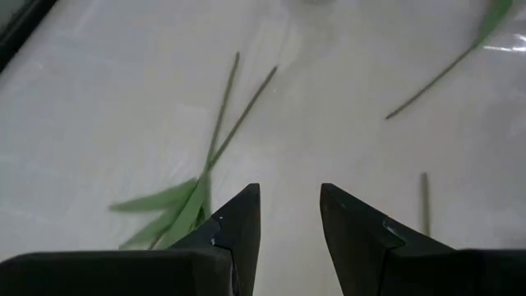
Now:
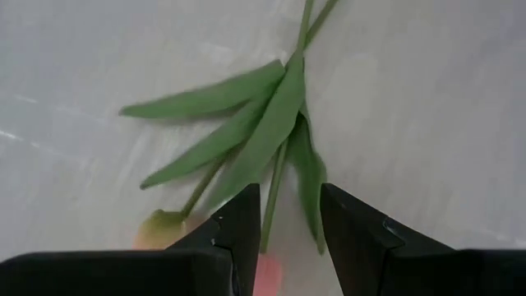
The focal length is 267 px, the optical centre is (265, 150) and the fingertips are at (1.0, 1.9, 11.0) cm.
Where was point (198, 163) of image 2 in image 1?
[150, 234]
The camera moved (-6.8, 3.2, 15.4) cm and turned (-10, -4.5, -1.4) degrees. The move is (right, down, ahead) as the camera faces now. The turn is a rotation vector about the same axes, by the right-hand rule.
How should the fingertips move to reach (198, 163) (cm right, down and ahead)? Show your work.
Match in image 1: (150, 234)
Lens distortion: small, but there's too little parallax to triangulate reliably
Depth by eye ≈ 14.9 cm
Right of the camera = (x - centre x) · depth / focal length = (198 - 265) · 14.9 / 267 = -3.7 cm
Down from the camera = (y - centre y) · depth / focal length = (163 - 150) · 14.9 / 267 = 0.7 cm
Offset = (right, down, depth) - fingertips = (-3.7, 0.7, 14.9) - (1.0, 1.9, 11.0) = (-4.7, -1.2, 3.9) cm
If I closed now, would that point be between the fingertips? no
